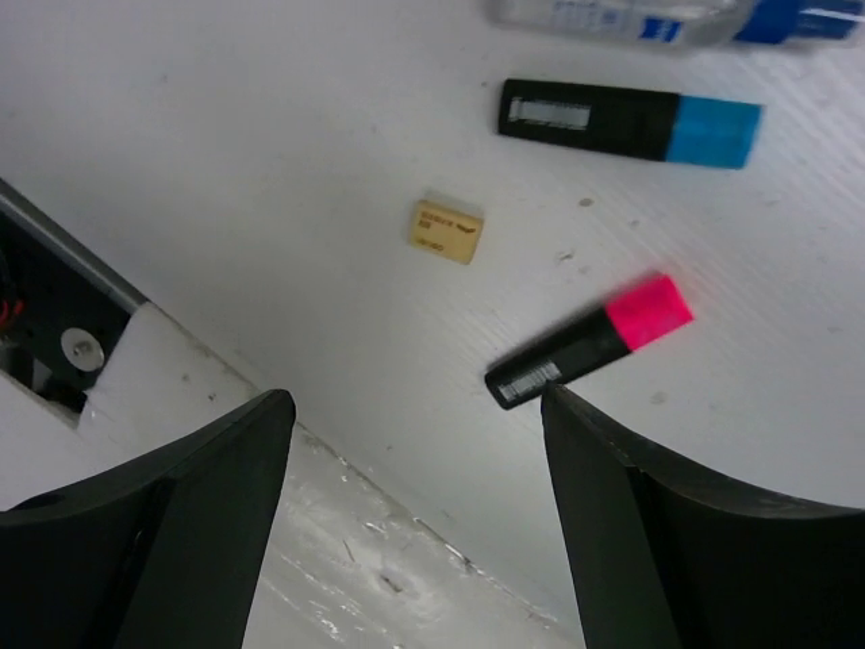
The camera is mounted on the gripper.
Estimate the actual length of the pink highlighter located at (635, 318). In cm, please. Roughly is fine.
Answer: It's 10 cm long.
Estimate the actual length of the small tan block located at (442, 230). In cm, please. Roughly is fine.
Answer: It's 3 cm long.
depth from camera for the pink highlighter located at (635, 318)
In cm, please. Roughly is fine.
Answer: The depth is 25 cm.
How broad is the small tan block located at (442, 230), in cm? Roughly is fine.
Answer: That'd be about 2 cm.
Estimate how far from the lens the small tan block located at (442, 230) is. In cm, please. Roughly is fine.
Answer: 25 cm or so.
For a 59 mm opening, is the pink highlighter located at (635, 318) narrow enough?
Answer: yes
